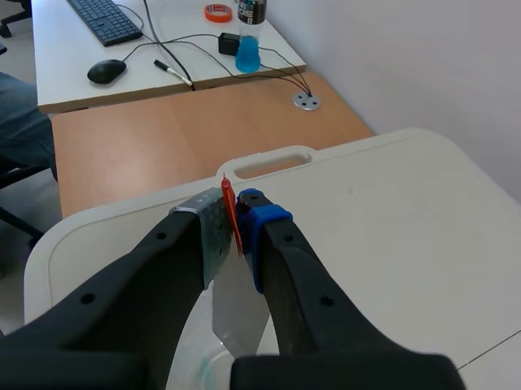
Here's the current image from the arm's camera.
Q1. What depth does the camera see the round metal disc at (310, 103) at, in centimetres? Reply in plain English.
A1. The distance between the lens and the round metal disc at (310, 103) is 83.6 centimetres.

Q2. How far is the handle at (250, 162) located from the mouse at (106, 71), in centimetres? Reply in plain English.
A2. The handle at (250, 162) and the mouse at (106, 71) sit about 59.6 centimetres from each other.

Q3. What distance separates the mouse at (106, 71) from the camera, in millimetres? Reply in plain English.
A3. Looking through the camera, the mouse at (106, 71) is about 778 millimetres away.

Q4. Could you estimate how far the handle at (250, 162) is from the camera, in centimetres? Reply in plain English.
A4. The handle at (250, 162) is at a depth of 39.7 centimetres.

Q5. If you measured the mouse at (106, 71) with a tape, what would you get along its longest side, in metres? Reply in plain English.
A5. The true length of the mouse at (106, 71), not its pixel size, is 0.098 metres.

